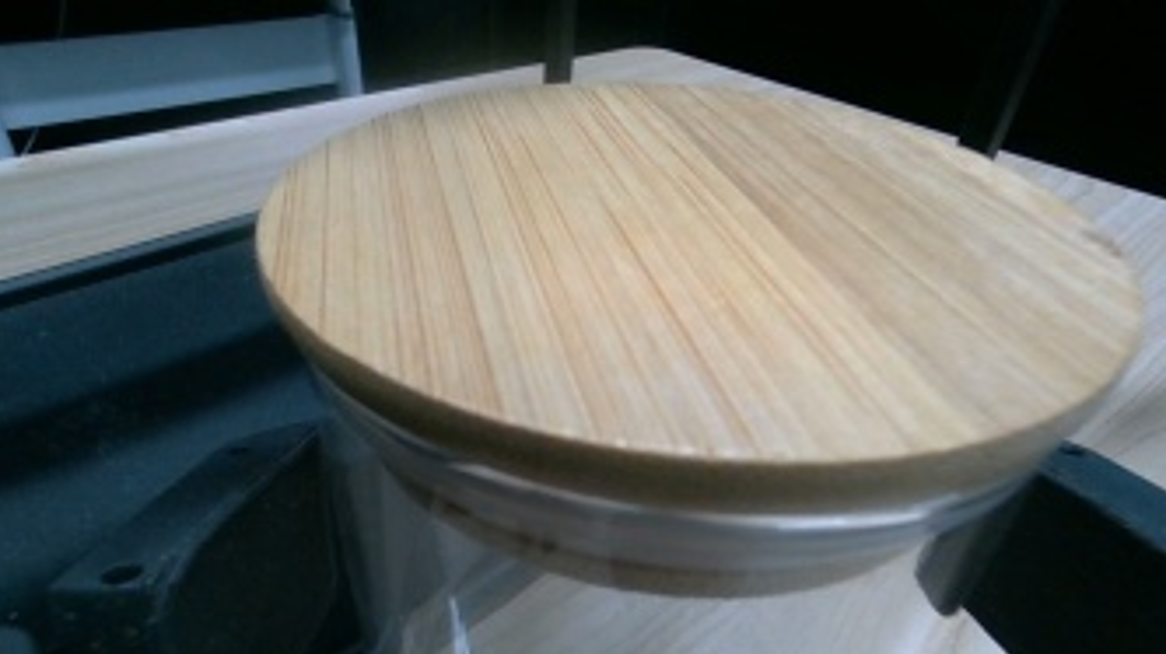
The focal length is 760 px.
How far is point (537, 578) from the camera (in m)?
0.05
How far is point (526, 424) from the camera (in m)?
0.03
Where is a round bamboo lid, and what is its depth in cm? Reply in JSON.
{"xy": [695, 299], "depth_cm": 4.9}
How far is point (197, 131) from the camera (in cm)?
42.6
